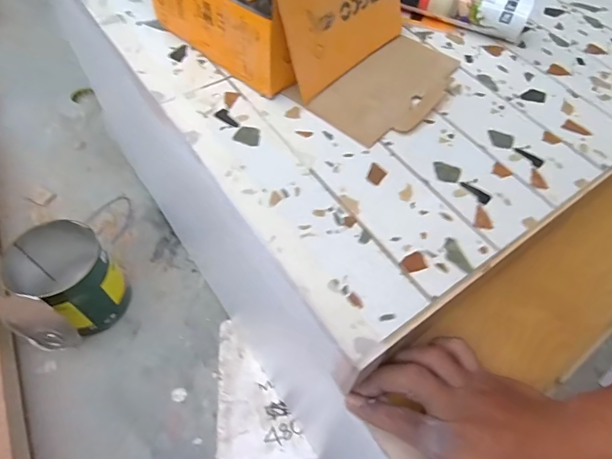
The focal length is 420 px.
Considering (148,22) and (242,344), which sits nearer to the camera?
(148,22)

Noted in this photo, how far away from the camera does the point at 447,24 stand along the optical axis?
49.4cm

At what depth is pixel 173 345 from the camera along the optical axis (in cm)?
91.2

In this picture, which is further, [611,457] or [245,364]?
[245,364]

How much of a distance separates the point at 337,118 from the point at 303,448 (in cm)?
64.7

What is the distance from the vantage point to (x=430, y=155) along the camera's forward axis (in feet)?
1.258

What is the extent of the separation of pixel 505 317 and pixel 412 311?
0.435 feet

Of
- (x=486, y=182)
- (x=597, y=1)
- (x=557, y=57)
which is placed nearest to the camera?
(x=486, y=182)

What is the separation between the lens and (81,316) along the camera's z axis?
83.6cm

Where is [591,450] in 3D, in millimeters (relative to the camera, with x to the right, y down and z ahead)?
(189, 146, 271)

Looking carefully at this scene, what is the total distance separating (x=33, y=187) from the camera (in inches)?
43.62

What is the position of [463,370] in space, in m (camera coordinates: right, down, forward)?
(0.124, 0.110, 0.324)

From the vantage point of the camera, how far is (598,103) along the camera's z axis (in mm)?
429

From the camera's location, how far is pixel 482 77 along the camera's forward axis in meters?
0.449

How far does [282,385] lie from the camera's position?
85.0 centimetres

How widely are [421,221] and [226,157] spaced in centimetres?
17.9

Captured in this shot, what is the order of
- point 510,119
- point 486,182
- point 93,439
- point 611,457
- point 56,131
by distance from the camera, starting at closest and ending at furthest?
point 611,457, point 486,182, point 510,119, point 93,439, point 56,131

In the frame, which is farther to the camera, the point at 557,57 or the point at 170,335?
the point at 170,335

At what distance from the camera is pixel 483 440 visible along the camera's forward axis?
0.288 m

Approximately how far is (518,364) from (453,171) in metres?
0.178

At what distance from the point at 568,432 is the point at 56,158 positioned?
125.8 centimetres

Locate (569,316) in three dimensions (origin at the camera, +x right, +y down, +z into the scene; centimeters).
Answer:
(24.6, 8.1, 38.1)

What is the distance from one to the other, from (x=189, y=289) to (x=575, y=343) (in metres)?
0.793
